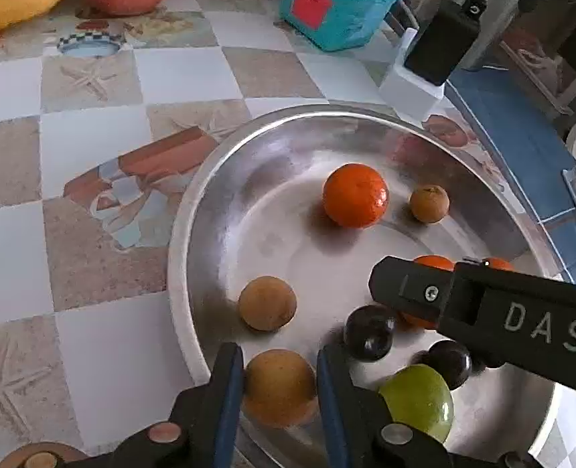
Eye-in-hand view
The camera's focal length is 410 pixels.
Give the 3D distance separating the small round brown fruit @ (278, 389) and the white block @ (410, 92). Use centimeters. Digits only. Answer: 27.5
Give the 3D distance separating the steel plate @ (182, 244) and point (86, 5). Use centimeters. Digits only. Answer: 26.3
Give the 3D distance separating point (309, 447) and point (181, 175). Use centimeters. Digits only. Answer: 15.4
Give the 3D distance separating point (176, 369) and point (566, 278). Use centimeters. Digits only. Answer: 31.6
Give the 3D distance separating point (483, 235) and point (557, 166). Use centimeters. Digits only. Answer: 23.9
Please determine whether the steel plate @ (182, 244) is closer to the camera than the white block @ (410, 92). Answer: Yes.
